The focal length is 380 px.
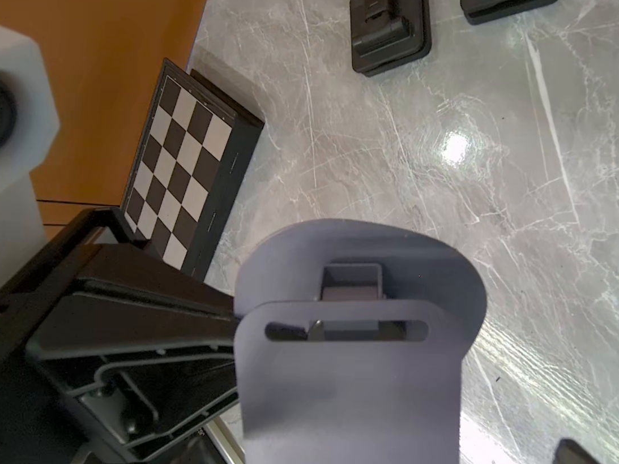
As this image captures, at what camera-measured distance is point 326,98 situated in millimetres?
388

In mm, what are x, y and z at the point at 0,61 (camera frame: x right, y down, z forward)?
(-74, -39, 111)

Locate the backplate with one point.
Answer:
(347,383)

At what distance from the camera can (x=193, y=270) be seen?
491 mm

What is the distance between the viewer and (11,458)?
0.125 m

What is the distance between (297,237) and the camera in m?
0.108

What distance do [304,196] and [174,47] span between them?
0.322 metres

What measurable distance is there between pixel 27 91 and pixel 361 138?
0.897 ft

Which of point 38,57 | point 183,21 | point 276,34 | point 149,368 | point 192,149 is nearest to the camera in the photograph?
point 38,57

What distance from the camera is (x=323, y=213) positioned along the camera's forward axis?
38.8 centimetres

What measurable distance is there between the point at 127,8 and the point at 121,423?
1.742ft

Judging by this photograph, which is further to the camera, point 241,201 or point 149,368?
point 241,201

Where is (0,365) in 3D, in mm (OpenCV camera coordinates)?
(-82, 34, 120)

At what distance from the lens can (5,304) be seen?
0.139 metres

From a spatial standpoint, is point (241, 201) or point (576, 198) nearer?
point (576, 198)

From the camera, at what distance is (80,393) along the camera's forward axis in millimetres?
133

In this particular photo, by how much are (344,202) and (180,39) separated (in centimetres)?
36.4

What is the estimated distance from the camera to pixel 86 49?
21.27 inches
